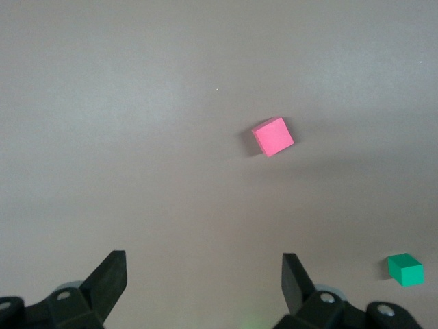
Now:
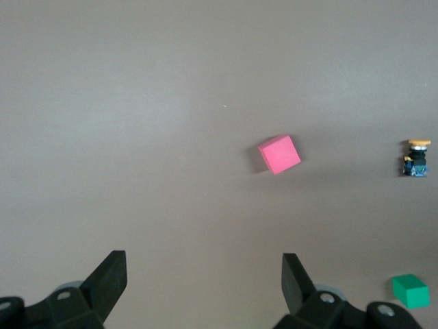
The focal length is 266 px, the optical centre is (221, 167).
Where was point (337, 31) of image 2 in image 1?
[330, 9]
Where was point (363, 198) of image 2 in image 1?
[358, 179]
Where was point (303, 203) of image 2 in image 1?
[298, 186]
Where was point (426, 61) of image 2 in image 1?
[422, 37]
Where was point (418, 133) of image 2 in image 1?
[413, 112]
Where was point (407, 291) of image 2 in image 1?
[402, 270]
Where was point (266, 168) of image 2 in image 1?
[260, 151]
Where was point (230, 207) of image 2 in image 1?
[226, 191]
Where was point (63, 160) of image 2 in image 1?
[58, 148]
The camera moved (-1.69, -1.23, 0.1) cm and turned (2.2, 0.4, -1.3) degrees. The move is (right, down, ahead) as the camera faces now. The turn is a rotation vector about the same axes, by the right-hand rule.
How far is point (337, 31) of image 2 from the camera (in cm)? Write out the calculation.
Match in image 1: (330, 9)
Lens distortion: small
Corrected for the turn = (330, 9) rotated by (-2.2, -0.4, 1.3) degrees = (329, 25)
Parallax in x = 329 - 337 = -8 px, too small to triangulate
Depth: about 54.4 cm
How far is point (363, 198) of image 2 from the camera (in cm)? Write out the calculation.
Match in image 1: (358, 179)
Lens distortion: small
Corrected for the turn = (358, 179) rotated by (-2.2, -0.4, 1.3) degrees = (356, 192)
Parallax in x = 356 - 363 = -7 px, too small to triangulate
Depth: about 60.5 cm
